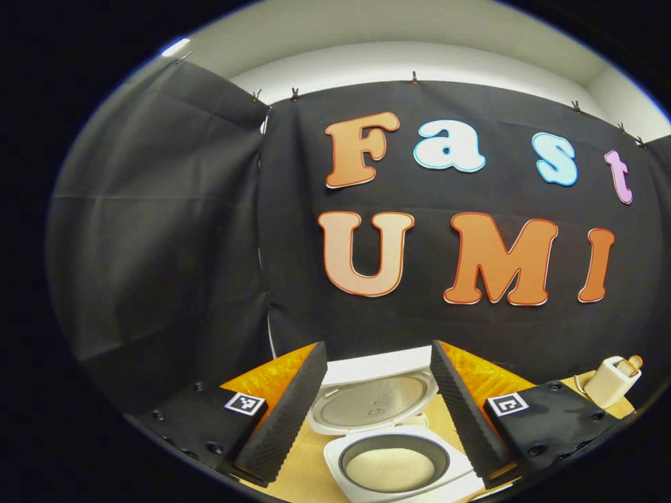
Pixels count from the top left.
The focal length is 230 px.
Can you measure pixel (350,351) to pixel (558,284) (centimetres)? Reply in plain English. It comes to 82.6 centimetres.
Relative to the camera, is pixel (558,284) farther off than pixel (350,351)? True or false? false
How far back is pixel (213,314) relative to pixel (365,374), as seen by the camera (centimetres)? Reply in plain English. Something like 42.3 centimetres.
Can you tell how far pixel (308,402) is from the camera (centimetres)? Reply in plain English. That's 10.1 centimetres.
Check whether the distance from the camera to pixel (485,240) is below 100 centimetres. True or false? true
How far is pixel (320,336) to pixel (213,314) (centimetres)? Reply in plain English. ~44.2 centimetres
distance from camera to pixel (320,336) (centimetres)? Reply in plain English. Approximately 87.1 centimetres.
